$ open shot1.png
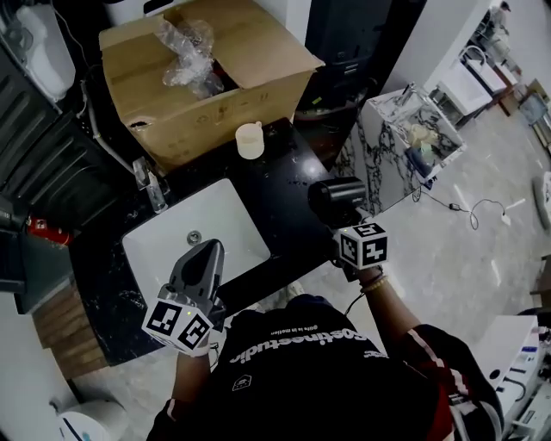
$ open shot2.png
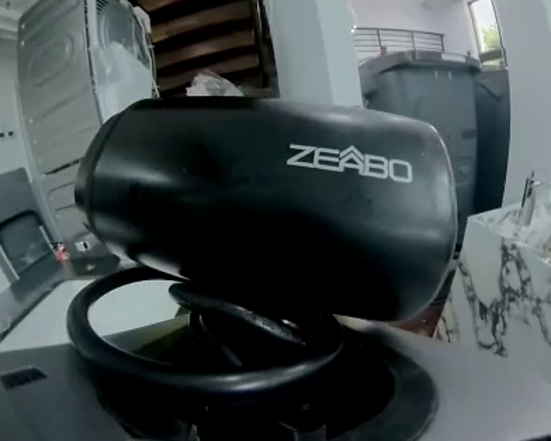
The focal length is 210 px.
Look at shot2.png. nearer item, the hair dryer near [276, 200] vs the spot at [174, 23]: the hair dryer near [276, 200]
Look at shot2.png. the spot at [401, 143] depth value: 6.6 centimetres
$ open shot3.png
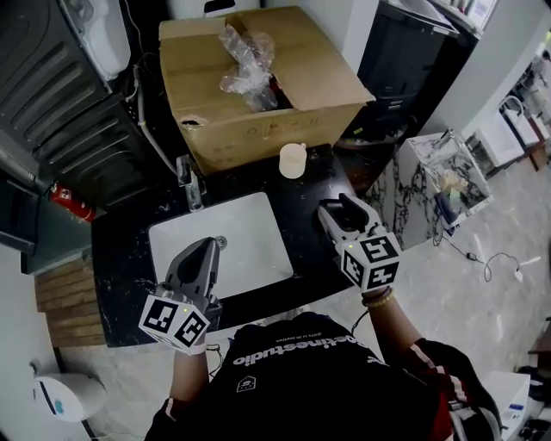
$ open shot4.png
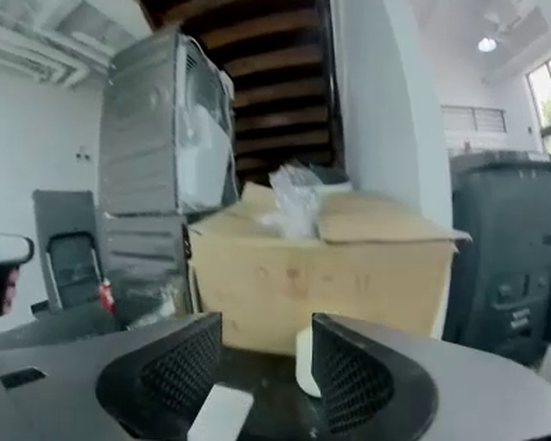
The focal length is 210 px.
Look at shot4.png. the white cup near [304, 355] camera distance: 34.7 centimetres
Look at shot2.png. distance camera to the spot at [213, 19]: 127.5 centimetres
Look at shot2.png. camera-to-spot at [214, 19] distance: 127.5 centimetres
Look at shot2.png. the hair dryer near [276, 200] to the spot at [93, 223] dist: 8.9 centimetres
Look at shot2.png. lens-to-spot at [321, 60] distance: 57.6 centimetres
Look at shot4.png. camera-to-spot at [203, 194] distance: 87.5 centimetres
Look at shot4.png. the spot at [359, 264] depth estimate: 34.9 centimetres
